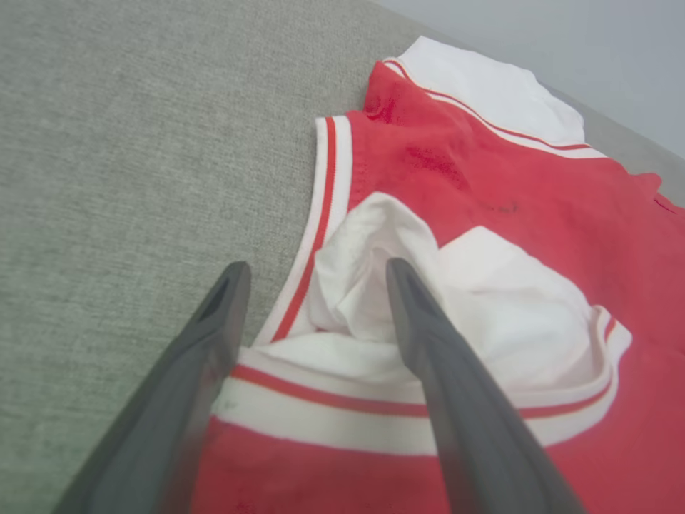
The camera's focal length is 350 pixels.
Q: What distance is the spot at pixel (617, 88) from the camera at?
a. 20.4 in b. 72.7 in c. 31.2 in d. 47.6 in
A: a
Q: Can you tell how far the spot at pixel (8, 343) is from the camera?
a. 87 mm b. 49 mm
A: a
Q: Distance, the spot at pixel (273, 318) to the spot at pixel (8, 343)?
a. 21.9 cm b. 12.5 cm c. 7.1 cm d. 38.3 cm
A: c
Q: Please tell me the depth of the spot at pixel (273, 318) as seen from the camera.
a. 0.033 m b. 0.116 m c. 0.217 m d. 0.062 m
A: b
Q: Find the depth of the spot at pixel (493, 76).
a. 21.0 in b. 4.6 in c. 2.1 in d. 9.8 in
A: d
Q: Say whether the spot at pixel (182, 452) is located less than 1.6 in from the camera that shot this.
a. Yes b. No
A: b
